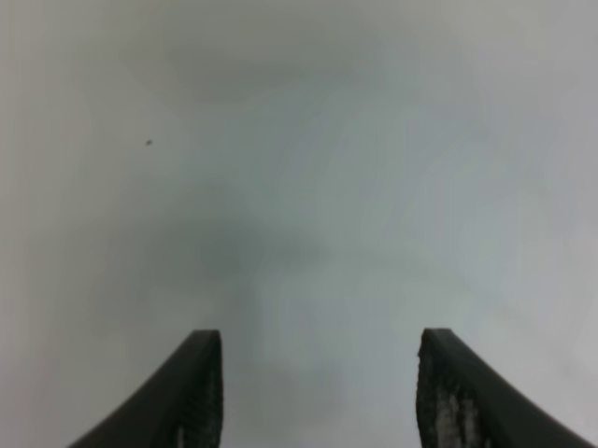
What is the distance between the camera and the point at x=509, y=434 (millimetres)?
I'd estimate 79 mm.
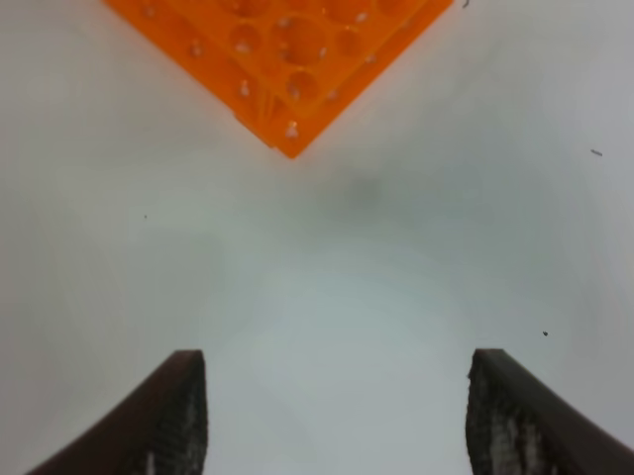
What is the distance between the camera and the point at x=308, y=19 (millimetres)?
I'd estimate 316 mm.
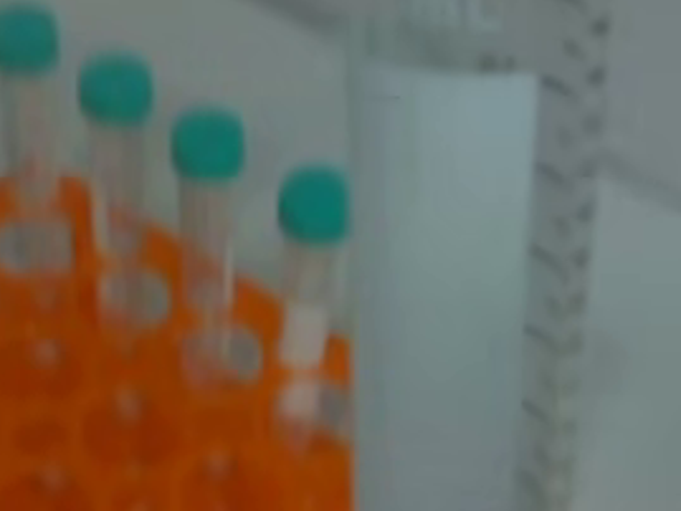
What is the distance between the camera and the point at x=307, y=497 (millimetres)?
I'd estimate 450 mm.
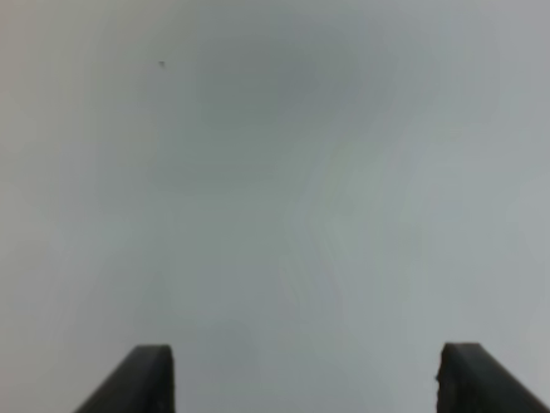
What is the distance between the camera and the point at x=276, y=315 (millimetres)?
I'd estimate 353 mm.
